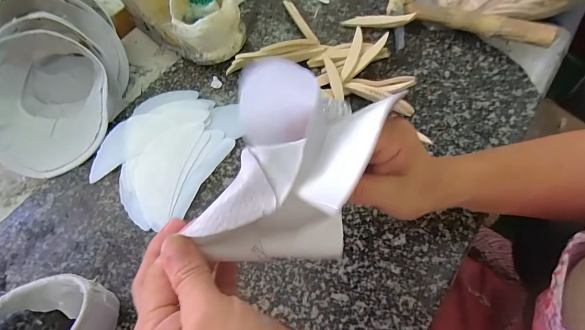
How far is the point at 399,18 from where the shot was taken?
395 mm

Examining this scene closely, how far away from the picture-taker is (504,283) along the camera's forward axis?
391 mm

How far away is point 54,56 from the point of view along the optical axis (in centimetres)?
42.3

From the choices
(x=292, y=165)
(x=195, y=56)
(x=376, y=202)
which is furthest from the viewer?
(x=195, y=56)

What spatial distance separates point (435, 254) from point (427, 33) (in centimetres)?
27.3

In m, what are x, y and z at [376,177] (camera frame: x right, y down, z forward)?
(0.052, 0.008, 0.210)

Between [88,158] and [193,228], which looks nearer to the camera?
[193,228]

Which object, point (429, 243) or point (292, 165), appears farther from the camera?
point (429, 243)

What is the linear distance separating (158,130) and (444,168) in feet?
0.936

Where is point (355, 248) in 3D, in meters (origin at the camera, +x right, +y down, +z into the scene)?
(0.057, 0.075, 0.305)

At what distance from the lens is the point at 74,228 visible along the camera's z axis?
33.4 centimetres

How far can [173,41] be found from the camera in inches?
16.16

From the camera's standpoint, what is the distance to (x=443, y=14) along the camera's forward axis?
400 mm

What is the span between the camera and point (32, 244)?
32.9cm

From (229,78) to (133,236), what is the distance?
205mm

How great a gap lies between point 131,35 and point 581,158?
535 mm

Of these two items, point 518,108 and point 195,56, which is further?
point 195,56

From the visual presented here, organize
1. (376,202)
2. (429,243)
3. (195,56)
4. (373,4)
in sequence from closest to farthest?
1. (376,202)
2. (429,243)
3. (195,56)
4. (373,4)

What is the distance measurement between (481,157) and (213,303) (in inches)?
8.54

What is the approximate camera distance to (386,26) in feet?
1.336

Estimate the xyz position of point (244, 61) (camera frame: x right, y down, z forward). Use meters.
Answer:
(-0.055, -0.117, 0.383)

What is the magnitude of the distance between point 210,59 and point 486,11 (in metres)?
0.335

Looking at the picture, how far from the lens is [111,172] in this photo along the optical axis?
358 millimetres
